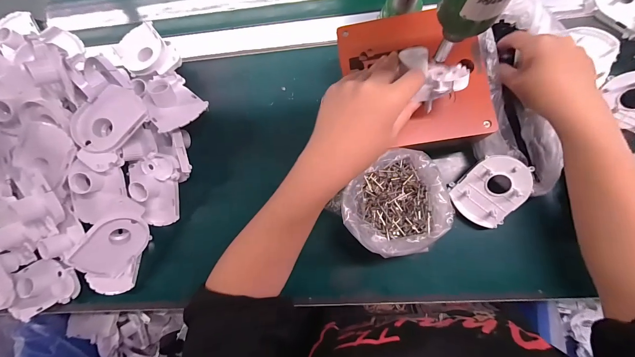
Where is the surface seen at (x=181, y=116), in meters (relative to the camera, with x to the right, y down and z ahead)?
(-0.173, -0.079, 0.371)

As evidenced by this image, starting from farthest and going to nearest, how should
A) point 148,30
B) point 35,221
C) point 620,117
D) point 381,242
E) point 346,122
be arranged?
point 148,30
point 35,221
point 620,117
point 381,242
point 346,122

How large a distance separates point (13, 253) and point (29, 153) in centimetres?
14.4

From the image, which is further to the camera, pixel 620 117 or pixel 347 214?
pixel 620 117

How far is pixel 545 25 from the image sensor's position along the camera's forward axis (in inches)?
13.51

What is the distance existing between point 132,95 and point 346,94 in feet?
0.94

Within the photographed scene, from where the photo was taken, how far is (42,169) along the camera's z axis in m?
0.36

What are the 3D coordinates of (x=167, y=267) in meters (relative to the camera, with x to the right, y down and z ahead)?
(-0.207, 0.122, 0.402)

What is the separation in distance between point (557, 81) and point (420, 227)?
19.7cm

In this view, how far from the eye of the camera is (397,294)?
0.36m

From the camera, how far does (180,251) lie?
1.324 ft

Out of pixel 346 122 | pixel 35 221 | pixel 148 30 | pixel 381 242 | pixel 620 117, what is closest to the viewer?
pixel 346 122

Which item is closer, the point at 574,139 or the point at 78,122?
the point at 574,139

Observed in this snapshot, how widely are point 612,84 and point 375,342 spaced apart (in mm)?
402

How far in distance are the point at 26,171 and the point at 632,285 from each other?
664mm

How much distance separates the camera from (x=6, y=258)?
0.39 m

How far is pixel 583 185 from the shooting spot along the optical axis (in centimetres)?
29.9

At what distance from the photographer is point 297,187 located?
27.3 cm

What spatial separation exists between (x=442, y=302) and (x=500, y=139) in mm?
206

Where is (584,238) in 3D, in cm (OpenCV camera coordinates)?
(28.1, 6.3, 30.7)

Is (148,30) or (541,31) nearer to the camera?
(541,31)

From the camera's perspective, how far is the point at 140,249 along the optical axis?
0.39 m

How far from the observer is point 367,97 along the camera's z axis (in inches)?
9.30
